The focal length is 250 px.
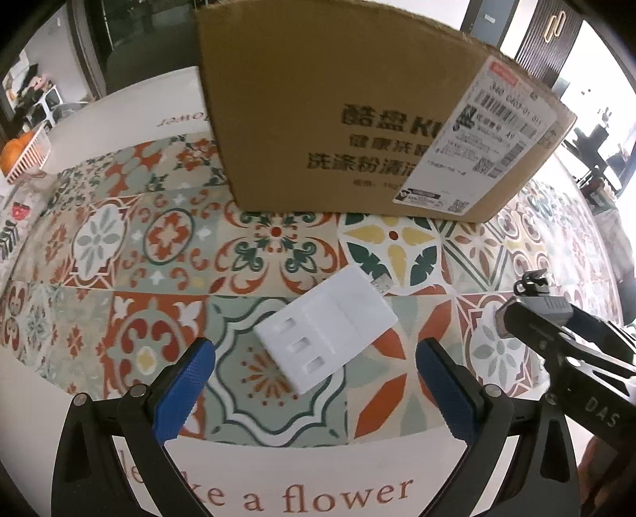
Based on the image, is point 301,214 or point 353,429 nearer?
point 353,429

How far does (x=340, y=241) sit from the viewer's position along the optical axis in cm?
18.2

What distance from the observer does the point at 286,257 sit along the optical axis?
0.17 meters

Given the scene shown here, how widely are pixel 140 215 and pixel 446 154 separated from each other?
0.817ft

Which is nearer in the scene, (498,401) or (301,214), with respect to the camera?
(498,401)

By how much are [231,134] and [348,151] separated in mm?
65

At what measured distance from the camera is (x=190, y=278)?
6.36 inches

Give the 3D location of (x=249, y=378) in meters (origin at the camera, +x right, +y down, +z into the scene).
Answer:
(-0.041, 0.068, 0.139)

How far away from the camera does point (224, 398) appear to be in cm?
13.3

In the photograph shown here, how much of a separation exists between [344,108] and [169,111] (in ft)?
1.02

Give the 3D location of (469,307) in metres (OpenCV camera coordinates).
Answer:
(0.124, 0.030, 0.168)

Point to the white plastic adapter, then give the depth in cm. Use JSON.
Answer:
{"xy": [326, 332], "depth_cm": 13.8}

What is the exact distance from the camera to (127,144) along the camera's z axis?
223mm

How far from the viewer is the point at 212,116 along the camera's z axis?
97 millimetres

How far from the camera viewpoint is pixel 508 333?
0.12 metres

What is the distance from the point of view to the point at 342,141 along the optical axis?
0.12 meters

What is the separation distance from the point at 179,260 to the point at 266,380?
4.25 inches

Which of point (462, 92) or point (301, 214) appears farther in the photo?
point (301, 214)
